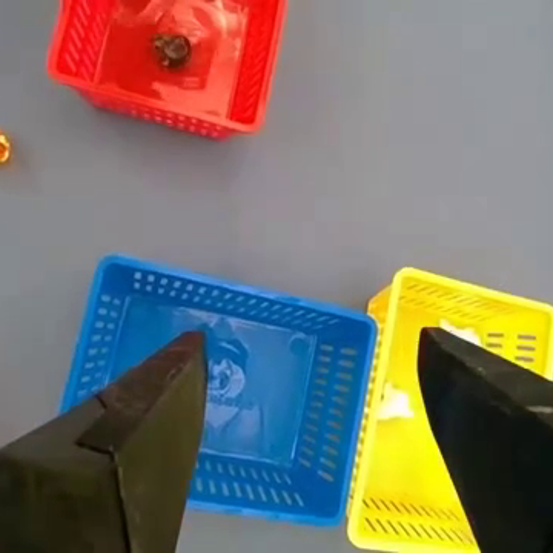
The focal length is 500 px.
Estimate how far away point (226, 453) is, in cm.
30.2
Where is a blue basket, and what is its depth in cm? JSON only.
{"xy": [288, 347], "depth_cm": 31.8}
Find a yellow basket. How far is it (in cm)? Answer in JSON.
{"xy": [407, 516], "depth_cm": 30.2}
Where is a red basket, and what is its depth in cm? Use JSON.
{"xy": [206, 99], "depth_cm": 32.1}
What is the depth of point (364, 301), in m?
0.34
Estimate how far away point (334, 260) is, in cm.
33.3
